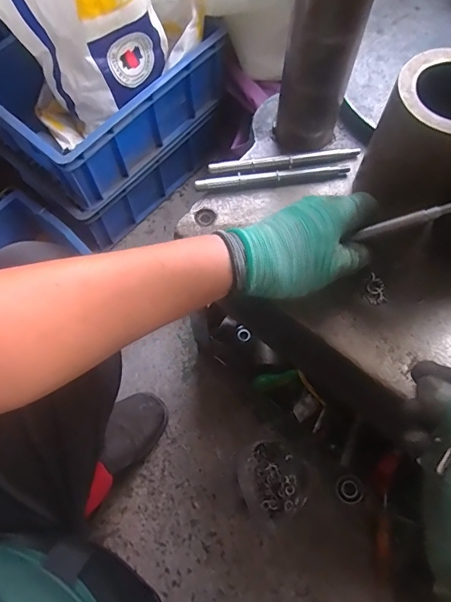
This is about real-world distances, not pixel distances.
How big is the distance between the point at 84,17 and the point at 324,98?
428mm

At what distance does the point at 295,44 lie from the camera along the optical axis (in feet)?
1.23

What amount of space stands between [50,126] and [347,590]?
0.95 meters

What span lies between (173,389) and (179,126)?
510 mm

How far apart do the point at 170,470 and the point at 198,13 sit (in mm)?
786

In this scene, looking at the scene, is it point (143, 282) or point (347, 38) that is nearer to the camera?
point (143, 282)

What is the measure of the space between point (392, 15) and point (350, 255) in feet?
1.19

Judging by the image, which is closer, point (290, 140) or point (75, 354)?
point (75, 354)

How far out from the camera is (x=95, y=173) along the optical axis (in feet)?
2.43

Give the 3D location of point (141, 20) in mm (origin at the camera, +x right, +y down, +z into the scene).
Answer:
(-132, -442, 683)

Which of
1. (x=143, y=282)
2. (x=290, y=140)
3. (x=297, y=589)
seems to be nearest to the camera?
(x=143, y=282)

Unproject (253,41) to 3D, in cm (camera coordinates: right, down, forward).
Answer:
(5.1, -47.0, 78.5)

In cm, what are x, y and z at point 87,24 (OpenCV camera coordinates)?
(-20.5, -40.9, 64.0)

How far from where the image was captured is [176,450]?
784mm

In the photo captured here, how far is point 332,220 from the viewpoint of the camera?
0.34m

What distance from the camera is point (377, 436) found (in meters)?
0.71

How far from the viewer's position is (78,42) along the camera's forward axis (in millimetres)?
663

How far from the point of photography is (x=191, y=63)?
746mm

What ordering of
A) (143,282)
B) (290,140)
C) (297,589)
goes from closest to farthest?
(143,282) → (290,140) → (297,589)

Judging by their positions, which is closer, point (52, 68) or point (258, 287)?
point (258, 287)

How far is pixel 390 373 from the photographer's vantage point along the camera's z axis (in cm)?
38.7

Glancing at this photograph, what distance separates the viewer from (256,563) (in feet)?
2.37

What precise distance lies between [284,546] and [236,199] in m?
0.59
